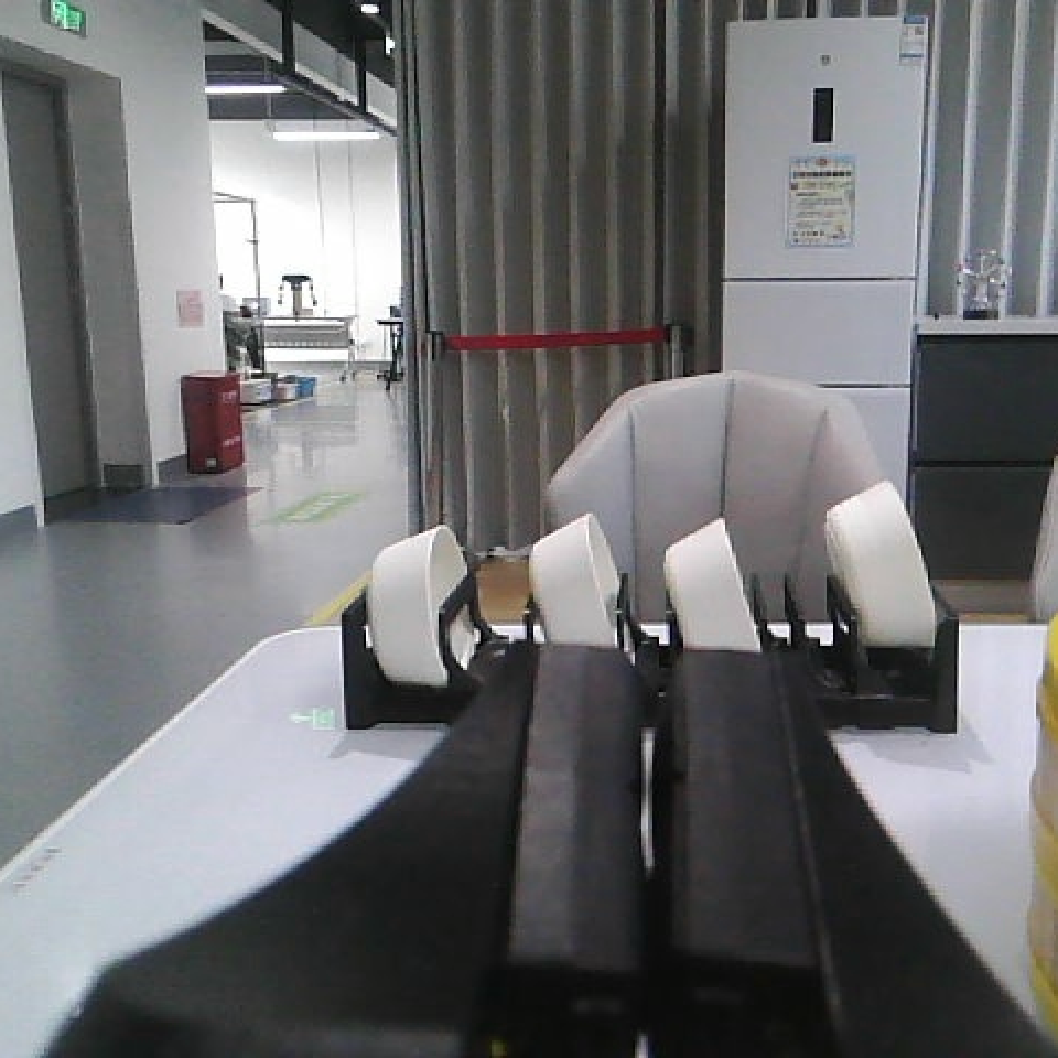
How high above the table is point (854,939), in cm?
24.2 cm

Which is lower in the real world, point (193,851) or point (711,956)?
point (193,851)

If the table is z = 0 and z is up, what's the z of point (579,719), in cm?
24.7 cm

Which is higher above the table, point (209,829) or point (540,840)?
point (540,840)

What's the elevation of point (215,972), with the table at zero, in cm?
24.6 cm

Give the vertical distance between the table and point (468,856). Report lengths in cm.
24.5 cm

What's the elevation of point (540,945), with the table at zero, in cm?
24.2 cm

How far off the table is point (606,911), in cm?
24.2 cm

